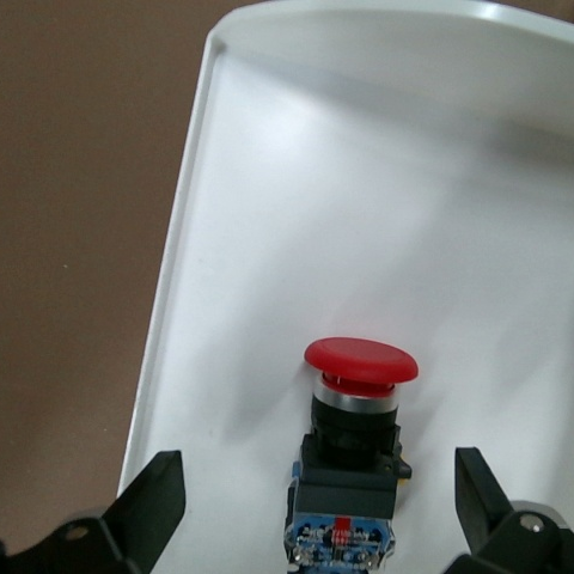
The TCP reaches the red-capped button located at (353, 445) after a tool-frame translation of 12 mm to the right, 13 mm up and 18 mm back.
